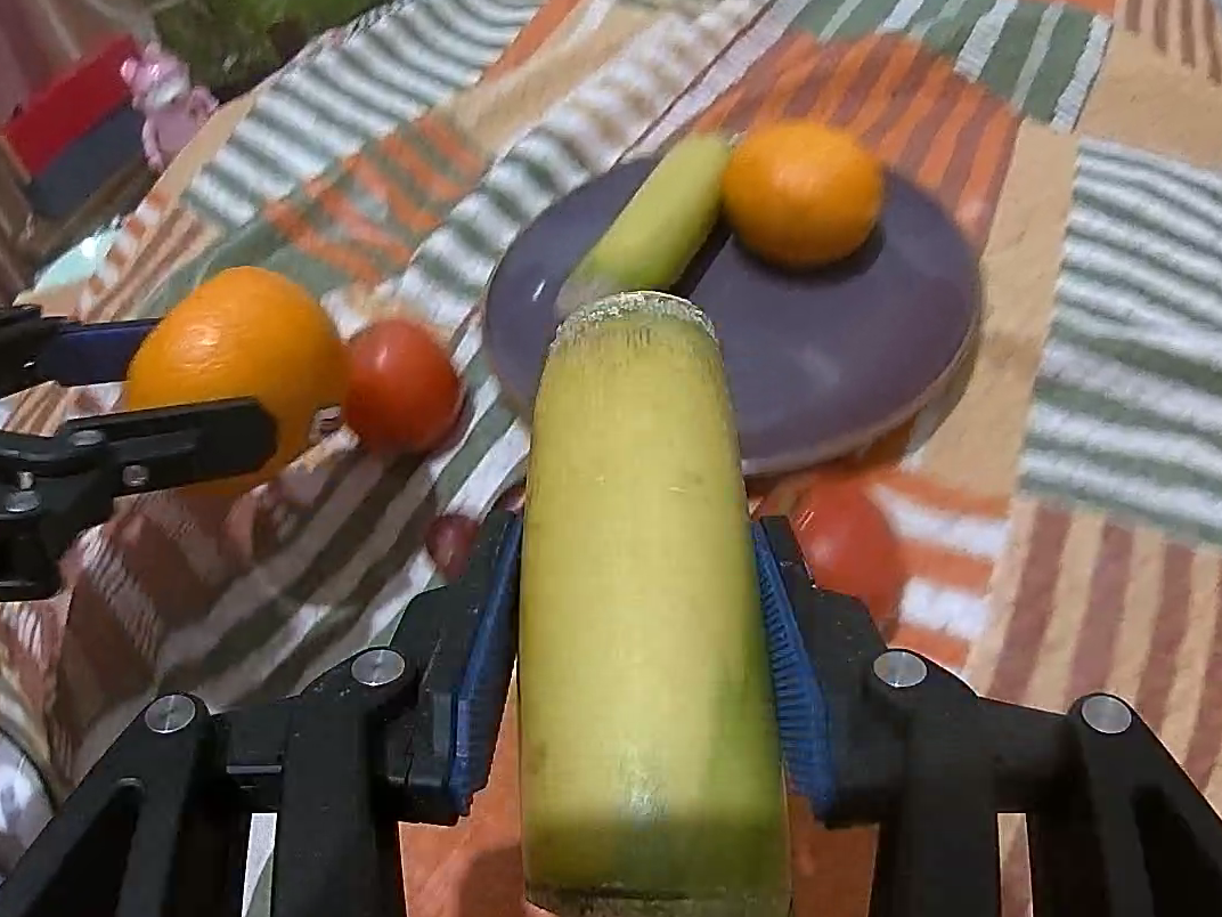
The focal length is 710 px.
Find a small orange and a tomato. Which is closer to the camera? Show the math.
Small orange: at (799, 187), depth: about 25.2 cm
Tomato: at (400, 378), depth: about 22.8 cm
Comparison: 22.8 < 25.2
Answer: tomato
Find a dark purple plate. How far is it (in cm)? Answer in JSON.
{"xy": [837, 352], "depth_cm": 24.3}
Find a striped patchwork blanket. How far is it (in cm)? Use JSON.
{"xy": [1166, 492], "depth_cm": 18.6}
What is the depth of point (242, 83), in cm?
134.2
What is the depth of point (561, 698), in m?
0.086
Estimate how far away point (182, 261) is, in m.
0.370
